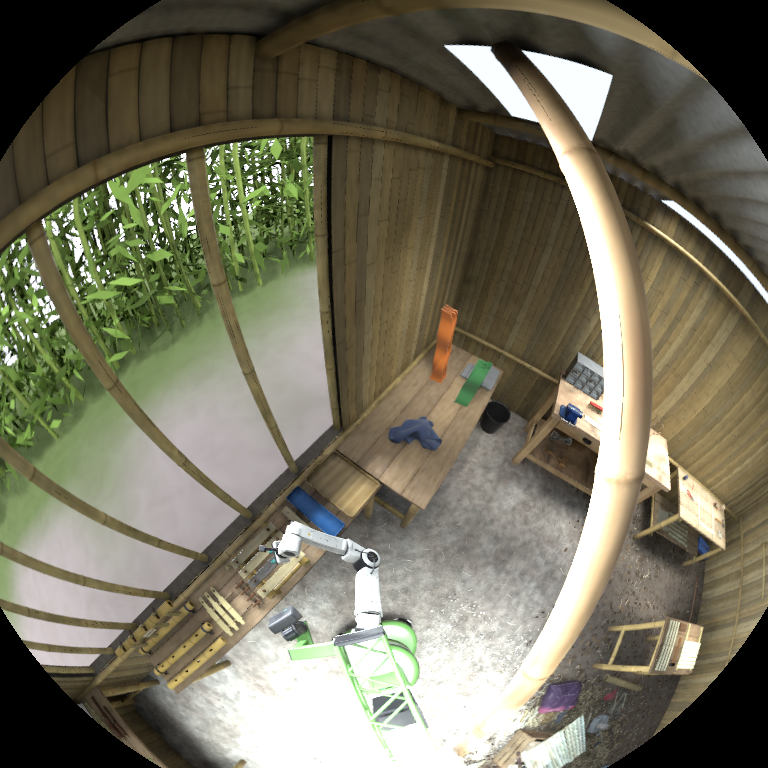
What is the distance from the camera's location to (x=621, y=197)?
3.290 ft

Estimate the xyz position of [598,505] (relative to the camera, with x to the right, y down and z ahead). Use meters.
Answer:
(0.253, 0.143, 0.220)

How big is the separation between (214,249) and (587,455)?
3.26 meters

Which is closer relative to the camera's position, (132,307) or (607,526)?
(607,526)

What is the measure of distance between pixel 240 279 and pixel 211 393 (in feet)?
7.81

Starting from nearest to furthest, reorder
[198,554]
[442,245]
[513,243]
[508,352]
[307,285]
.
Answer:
[198,554], [442,245], [513,243], [508,352], [307,285]

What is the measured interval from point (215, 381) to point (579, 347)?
3915 millimetres

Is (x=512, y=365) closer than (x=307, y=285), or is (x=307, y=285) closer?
(x=512, y=365)

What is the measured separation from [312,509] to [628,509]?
4.685 feet

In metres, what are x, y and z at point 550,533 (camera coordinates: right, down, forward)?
(1.556, 1.397, 1.888)

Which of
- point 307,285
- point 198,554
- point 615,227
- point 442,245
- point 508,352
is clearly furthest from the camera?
point 307,285

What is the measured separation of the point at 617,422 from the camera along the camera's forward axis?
21.0cm

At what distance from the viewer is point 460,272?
2112mm

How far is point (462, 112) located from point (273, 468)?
294.2cm

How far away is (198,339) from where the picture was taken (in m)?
3.33

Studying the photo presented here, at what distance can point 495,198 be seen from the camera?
5.368 ft

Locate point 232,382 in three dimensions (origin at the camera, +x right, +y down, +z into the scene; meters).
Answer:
(-1.805, -0.018, 2.840)

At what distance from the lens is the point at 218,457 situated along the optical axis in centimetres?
220.1

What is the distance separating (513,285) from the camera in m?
2.02

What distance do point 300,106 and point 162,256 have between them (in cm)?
365.4

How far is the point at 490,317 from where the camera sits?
92.59 inches

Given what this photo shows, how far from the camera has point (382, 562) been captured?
69.02 inches

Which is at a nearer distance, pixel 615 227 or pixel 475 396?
pixel 615 227
